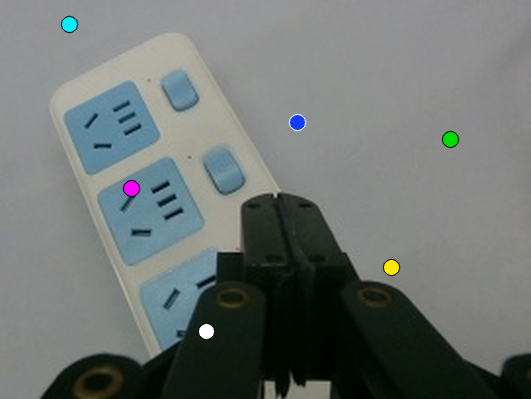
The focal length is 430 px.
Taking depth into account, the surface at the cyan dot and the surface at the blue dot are 0.141 m apart.
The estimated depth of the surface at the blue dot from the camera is 0.203 m.
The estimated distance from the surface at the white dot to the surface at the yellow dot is 0.132 m.
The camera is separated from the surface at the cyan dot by 0.229 m.
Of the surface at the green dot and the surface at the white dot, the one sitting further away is the surface at the green dot.
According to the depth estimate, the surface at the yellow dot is 0.180 m from the camera.
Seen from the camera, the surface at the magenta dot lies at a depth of 0.165 m.
